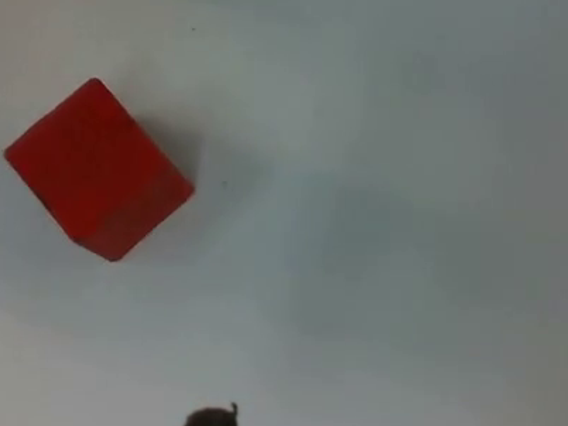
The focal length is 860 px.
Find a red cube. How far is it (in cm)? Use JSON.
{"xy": [89, 163], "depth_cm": 33.6}
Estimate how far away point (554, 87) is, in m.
0.37
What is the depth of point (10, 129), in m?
0.40
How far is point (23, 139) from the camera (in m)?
0.34
